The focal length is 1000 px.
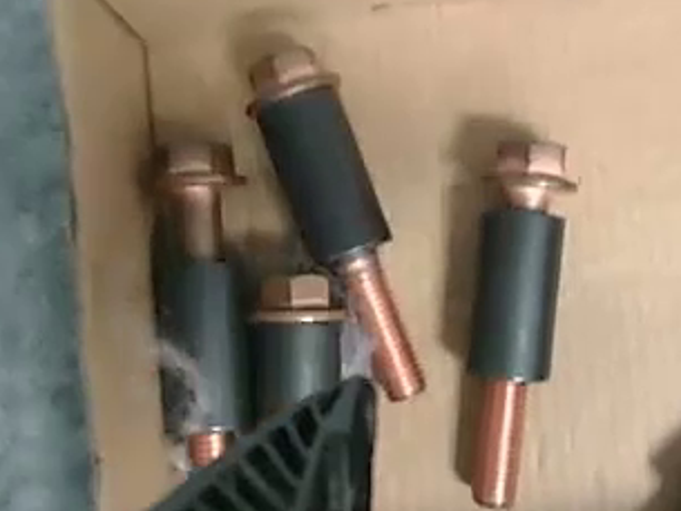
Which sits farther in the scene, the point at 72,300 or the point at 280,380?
the point at 72,300

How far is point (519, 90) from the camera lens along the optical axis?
22.6cm

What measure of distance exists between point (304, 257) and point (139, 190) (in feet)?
0.123

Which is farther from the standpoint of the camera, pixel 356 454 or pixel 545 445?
pixel 545 445

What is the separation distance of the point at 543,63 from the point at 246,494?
0.146m

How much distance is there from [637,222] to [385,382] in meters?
0.067

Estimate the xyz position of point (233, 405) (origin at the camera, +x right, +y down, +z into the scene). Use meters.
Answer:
(-0.022, 0.030, 0.211)

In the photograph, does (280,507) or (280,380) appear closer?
(280,507)

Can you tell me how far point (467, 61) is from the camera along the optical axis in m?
0.228

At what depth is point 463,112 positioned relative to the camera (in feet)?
0.745

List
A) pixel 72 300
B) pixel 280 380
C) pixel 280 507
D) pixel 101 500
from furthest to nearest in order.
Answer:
pixel 72 300
pixel 280 380
pixel 101 500
pixel 280 507

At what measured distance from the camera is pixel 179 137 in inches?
8.92

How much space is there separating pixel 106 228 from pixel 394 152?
0.069m

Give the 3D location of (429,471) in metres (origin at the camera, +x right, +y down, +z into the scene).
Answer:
(0.020, 0.048, 0.222)

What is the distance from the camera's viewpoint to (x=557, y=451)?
0.720 feet

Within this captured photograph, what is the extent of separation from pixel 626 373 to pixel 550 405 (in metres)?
0.018

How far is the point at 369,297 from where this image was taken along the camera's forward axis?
8.39 inches

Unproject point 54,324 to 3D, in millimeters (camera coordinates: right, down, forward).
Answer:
(-63, 15, 235)

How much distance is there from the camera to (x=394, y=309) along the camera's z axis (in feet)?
0.710

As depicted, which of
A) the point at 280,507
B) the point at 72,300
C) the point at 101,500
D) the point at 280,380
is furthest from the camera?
the point at 72,300

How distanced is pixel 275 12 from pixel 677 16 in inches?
3.59

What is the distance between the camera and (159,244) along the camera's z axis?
8.48 inches

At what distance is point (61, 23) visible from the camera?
0.184m
